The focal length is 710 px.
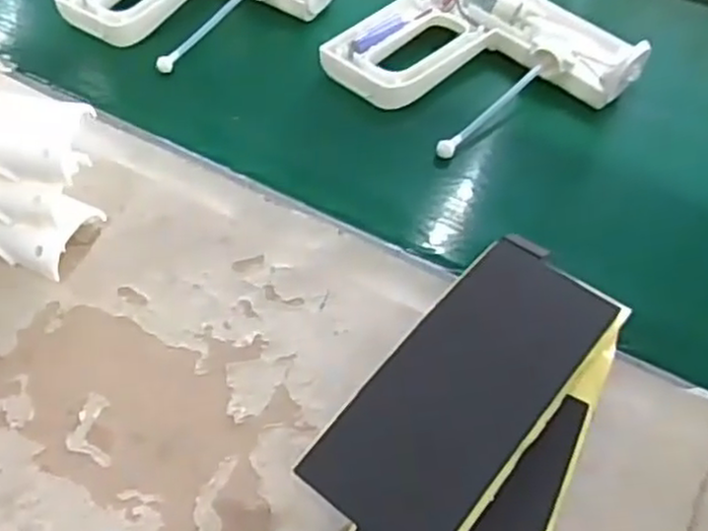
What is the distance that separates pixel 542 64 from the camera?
617mm

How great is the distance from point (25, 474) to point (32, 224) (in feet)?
0.547

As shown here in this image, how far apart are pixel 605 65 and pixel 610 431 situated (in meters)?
0.312

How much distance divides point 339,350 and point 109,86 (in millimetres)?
326

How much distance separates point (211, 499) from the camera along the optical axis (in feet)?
1.366

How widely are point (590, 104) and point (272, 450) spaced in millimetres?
391

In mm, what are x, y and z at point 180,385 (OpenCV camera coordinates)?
(-114, 78, 453)

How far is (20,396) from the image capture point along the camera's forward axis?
1.450ft

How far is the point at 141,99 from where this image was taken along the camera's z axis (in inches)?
23.56

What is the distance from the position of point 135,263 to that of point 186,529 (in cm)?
18.9

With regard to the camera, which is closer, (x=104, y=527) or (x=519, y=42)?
(x=104, y=527)

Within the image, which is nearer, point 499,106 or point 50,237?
point 50,237

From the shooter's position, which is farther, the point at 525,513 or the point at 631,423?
the point at 631,423

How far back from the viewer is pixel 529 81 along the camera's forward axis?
0.620 meters

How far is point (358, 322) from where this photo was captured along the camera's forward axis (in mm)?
480

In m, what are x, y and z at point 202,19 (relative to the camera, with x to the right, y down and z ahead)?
(-0.143, -0.230, 0.649)

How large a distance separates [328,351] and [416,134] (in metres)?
0.214

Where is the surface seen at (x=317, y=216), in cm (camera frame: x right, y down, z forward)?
(-2.9, -3.6, 52.1)

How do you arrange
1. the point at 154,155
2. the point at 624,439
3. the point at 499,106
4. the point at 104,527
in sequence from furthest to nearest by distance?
the point at 499,106
the point at 154,155
the point at 624,439
the point at 104,527

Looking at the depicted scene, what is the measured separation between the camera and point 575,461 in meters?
0.432

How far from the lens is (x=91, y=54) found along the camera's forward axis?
62.8 cm

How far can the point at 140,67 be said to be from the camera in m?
0.621

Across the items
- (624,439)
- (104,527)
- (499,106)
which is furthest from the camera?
(499,106)
